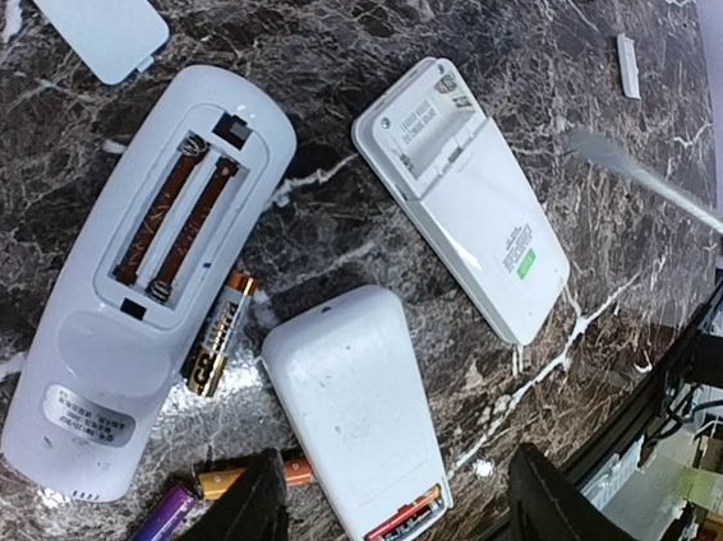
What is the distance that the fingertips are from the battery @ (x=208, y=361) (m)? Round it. 0.07 m.
